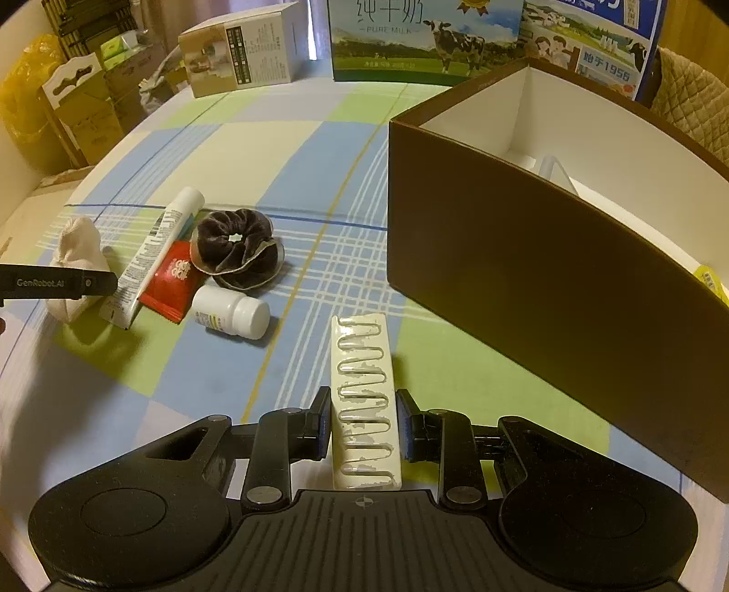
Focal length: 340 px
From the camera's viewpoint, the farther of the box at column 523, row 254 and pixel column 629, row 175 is pixel column 629, row 175.
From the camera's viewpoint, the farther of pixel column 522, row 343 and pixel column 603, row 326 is pixel column 522, row 343.
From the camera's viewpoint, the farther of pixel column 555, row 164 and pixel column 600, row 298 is pixel column 555, row 164.
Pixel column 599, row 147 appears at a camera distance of 24.9 centimeters.
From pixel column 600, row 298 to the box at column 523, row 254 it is 4.0 centimeters.
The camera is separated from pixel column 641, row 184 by 23.9 centimeters.
